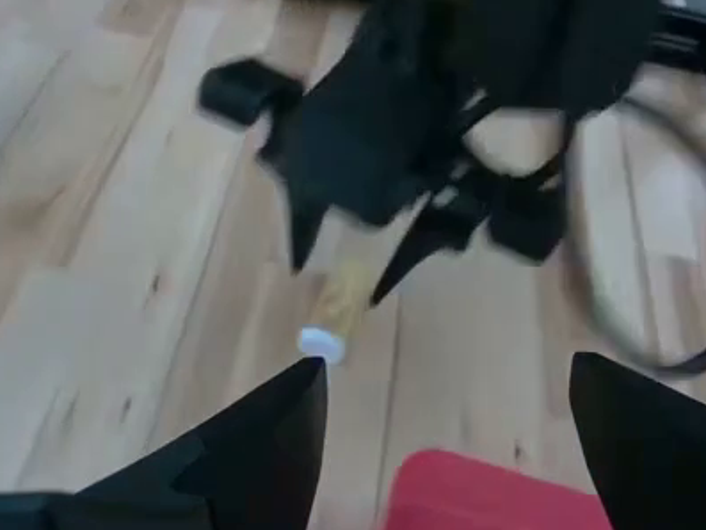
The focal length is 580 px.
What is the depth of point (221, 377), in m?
0.320
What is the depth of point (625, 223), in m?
0.436
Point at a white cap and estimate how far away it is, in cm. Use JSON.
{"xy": [319, 337], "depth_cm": 34.4}
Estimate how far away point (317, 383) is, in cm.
9.6
